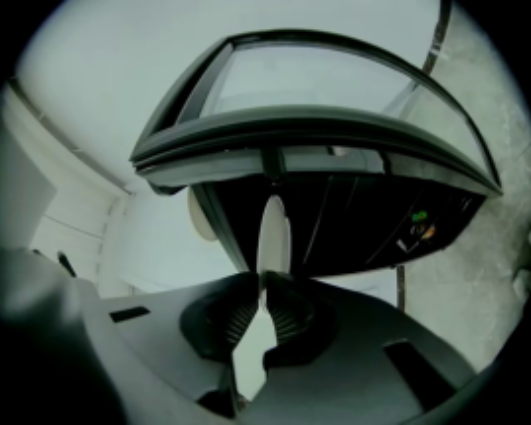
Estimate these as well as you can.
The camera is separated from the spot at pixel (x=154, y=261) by 84 cm.
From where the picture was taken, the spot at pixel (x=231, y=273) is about 75 cm away.
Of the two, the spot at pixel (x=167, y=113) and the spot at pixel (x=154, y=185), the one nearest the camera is the spot at pixel (x=167, y=113).
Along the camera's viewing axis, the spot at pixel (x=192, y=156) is 7 cm out.
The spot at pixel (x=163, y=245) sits 88 cm from the camera.
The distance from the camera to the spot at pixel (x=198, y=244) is 84 cm.
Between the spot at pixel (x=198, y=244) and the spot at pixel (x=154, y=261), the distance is 51 cm.
